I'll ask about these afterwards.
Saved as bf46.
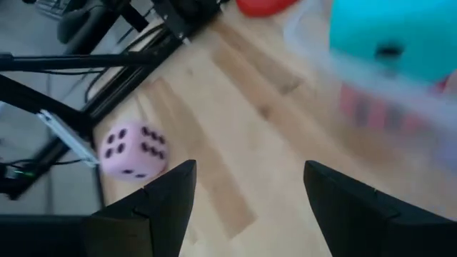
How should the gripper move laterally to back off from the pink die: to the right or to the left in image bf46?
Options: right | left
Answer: right
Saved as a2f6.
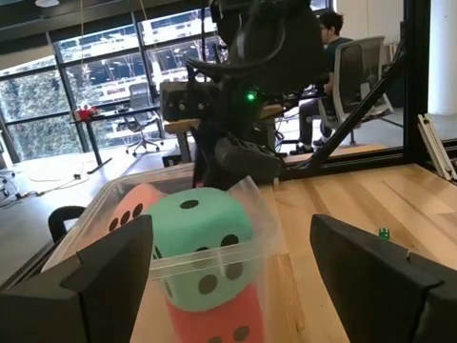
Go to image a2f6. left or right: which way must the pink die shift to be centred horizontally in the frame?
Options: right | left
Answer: right
